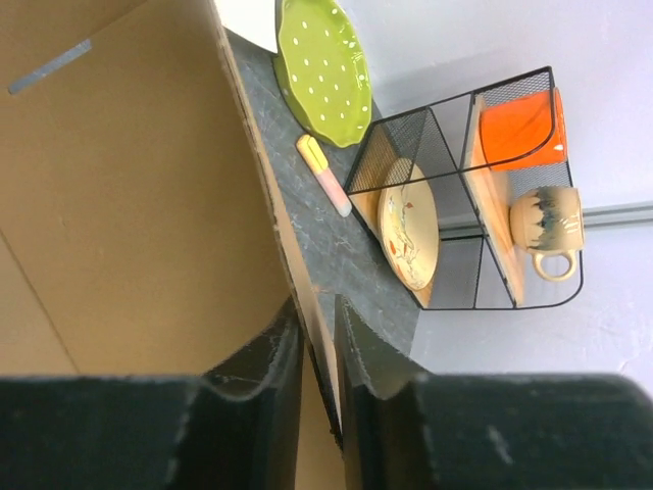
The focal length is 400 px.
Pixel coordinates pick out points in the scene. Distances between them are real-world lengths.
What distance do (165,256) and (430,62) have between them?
1.751 feet

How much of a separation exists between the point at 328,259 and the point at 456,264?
341 millimetres

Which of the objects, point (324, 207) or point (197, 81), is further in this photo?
point (324, 207)

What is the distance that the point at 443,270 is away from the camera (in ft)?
2.43

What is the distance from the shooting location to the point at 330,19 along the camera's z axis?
1.699 feet

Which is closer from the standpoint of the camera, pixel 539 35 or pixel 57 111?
pixel 57 111

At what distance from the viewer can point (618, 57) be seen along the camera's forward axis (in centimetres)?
50.1

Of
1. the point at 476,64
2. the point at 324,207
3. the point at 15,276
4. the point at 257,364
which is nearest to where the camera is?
the point at 257,364

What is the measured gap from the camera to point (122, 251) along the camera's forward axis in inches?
7.86

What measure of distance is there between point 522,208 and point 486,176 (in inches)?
4.31

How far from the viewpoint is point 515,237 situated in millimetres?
581

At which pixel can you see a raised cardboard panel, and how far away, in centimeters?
[122, 205], 19.4 centimeters

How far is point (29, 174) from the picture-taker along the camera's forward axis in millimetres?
202

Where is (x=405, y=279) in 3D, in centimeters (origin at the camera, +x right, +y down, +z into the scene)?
(12.1, 4.9, 59.7)

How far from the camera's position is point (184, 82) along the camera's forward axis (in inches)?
6.65

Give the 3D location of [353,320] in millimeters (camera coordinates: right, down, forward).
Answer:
(8, 21, 114)

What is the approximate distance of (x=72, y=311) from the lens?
0.720 feet

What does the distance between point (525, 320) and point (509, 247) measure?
0.14 m
